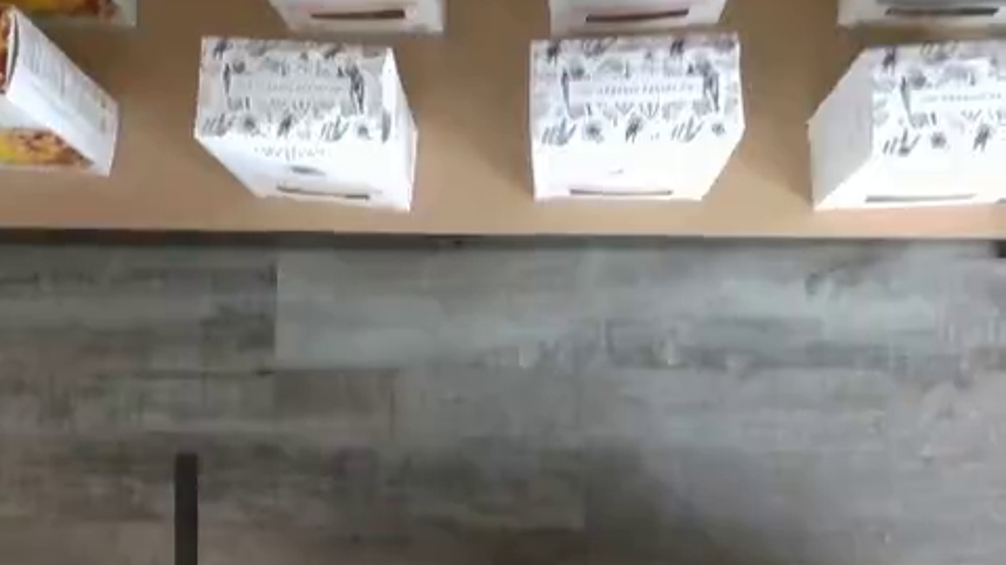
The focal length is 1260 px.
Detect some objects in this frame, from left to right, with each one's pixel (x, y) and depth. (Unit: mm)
white yellow food box: [295, 120], 780 mm
white yellow food box: [656, 116], 747 mm
white yellow food box: [925, 124], 721 mm

